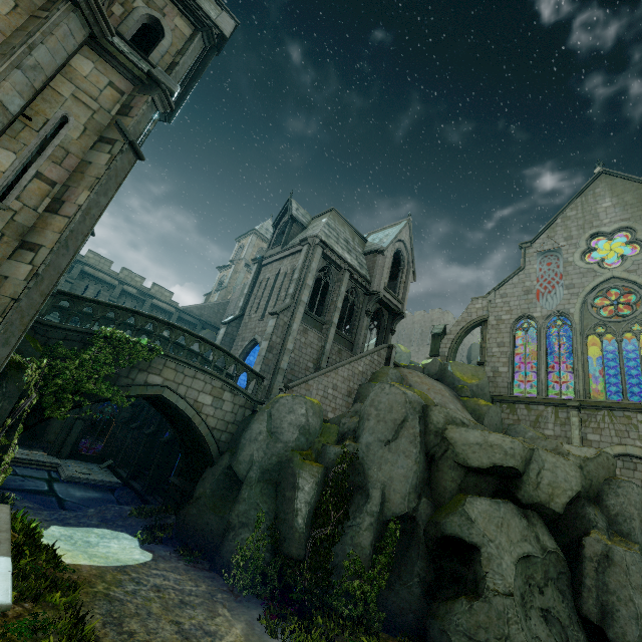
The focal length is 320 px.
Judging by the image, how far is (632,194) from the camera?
24781mm

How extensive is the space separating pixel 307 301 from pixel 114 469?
59.1ft

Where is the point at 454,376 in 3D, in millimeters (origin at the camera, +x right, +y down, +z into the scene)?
(10097, 4198, 24203)

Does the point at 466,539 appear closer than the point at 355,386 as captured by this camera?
Yes

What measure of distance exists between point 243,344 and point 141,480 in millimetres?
10606

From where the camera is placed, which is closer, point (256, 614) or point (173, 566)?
point (256, 614)

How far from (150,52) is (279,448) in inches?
614

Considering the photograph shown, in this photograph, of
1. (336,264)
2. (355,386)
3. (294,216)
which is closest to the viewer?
(355,386)

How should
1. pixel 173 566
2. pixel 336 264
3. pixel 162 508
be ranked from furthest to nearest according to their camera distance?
pixel 336 264
pixel 162 508
pixel 173 566

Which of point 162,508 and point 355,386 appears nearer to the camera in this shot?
point 162,508

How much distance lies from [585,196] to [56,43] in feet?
115

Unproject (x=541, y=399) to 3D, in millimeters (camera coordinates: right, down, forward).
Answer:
(15412, 5512, 22469)

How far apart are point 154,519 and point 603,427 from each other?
1002 inches

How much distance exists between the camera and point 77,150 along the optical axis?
8.59 metres

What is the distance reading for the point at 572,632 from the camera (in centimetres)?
894

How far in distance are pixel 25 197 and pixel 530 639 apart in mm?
16565

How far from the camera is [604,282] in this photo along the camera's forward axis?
926 inches

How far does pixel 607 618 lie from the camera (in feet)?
29.8

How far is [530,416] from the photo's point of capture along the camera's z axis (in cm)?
2270

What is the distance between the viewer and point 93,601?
7.45 m

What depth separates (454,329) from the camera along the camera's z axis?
98.1 feet

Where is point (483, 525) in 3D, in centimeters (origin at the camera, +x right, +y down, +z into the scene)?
(492, 620, 975)

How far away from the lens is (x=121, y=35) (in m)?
10.8
